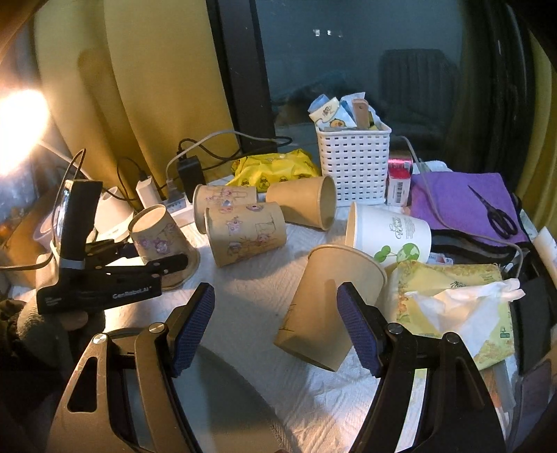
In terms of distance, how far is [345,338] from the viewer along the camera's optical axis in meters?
0.124

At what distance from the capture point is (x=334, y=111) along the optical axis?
0.249 metres

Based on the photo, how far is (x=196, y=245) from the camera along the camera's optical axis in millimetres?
294

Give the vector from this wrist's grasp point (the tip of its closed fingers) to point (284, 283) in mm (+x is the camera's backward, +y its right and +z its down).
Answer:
(-95, 7, 22)

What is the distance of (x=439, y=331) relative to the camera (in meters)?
0.098

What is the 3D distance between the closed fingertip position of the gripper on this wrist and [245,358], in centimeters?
9.0

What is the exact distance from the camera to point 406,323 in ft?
0.377

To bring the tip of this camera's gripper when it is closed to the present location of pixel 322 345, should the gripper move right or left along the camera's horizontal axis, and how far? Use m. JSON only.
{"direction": "right", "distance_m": 0.028}

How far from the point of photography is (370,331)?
0.233 ft

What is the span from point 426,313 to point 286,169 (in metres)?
0.255

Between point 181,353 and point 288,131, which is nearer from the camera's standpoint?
point 181,353

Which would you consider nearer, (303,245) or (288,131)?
(303,245)

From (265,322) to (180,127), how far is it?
0.310 metres

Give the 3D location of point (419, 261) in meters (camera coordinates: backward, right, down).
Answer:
(-0.164, 0.132, 0.031)

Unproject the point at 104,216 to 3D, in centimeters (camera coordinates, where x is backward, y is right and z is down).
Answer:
(-31.9, -33.5, -2.2)

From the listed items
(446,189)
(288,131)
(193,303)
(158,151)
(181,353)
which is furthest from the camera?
(288,131)

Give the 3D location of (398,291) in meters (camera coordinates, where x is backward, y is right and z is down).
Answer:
(-0.140, 0.093, 0.049)

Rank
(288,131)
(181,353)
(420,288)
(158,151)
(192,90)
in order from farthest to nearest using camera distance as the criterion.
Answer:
(288,131)
(158,151)
(192,90)
(420,288)
(181,353)

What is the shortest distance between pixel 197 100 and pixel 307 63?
0.217 metres

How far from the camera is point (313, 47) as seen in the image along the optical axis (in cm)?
29.6

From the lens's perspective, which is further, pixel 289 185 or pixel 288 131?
pixel 288 131

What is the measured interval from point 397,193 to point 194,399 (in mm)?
344

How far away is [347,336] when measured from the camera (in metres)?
0.125

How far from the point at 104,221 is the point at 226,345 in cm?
34.9

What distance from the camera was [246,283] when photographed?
23.0 cm

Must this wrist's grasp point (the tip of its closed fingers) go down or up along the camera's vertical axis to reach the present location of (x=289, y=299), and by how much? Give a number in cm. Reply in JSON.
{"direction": "down", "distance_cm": 3.6}
